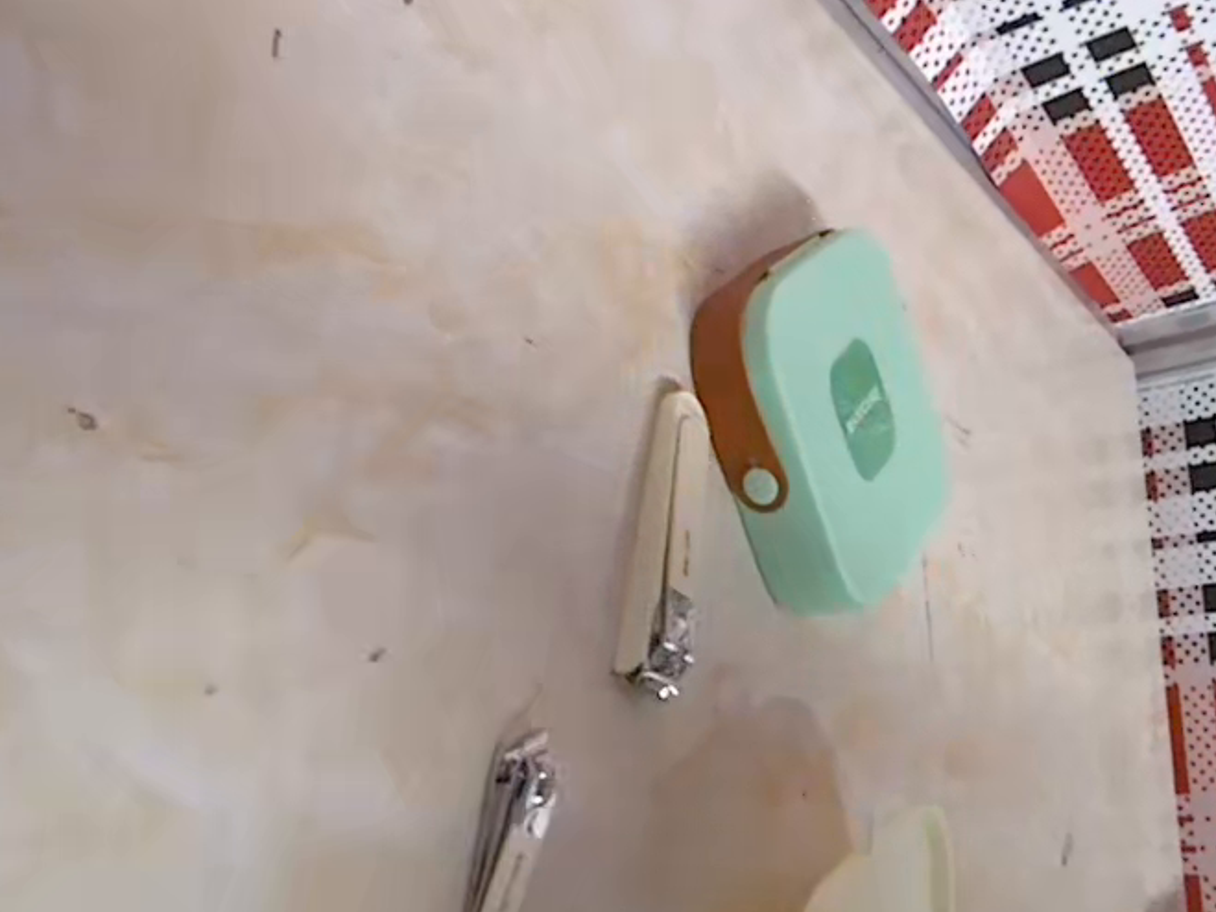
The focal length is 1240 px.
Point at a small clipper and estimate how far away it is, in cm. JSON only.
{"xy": [655, 624], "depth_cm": 33.5}
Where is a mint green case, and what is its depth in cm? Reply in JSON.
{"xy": [840, 386], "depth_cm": 40.6}
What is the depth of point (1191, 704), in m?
0.823
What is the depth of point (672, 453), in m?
0.359
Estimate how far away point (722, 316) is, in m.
0.385
